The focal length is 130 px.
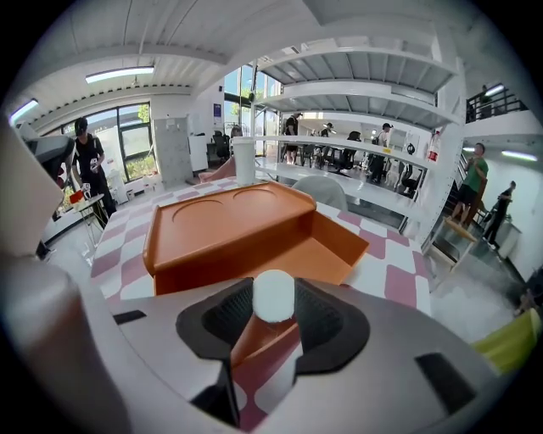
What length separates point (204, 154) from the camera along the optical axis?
352.2 cm

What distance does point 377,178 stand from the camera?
3057mm

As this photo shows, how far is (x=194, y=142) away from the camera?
3.13 meters

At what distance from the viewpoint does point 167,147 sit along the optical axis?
2619mm

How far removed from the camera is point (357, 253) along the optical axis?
169mm

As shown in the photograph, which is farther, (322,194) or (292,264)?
(322,194)

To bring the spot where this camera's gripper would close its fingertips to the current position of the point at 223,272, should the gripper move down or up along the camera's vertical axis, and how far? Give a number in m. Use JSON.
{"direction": "down", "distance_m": 0.027}

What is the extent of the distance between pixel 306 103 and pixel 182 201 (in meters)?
1.70

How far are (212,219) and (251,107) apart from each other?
1.67m

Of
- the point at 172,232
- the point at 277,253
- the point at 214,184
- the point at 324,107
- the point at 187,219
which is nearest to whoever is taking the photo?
the point at 172,232

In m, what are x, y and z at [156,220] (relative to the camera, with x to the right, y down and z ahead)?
(-0.172, 0.006, 0.154)

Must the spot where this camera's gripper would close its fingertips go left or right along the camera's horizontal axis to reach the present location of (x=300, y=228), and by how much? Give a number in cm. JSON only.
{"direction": "right", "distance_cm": 6.2}

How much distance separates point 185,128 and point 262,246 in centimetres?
437.4

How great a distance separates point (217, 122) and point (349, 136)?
4251 mm

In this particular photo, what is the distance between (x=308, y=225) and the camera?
0.23 meters

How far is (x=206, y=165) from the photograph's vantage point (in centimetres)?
371.9

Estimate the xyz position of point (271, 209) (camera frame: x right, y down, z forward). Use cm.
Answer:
(-0.2, -1.2, 20.7)

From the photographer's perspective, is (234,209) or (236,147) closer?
(234,209)

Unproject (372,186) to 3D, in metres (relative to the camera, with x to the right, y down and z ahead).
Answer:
(1.197, -0.372, 1.291)

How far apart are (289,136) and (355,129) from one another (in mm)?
6810

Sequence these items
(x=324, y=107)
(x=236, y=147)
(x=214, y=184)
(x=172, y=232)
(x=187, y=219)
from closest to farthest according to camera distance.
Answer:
(x=172, y=232), (x=187, y=219), (x=236, y=147), (x=214, y=184), (x=324, y=107)

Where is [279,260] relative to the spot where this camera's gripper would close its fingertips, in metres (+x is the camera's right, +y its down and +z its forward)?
(0.019, 0.016, 0.091)

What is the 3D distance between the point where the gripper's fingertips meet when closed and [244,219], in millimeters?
96

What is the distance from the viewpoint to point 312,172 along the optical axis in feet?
5.07

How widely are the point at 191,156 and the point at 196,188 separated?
150.10 inches

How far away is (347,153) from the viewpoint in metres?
2.38

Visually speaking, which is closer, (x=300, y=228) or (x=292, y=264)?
(x=292, y=264)
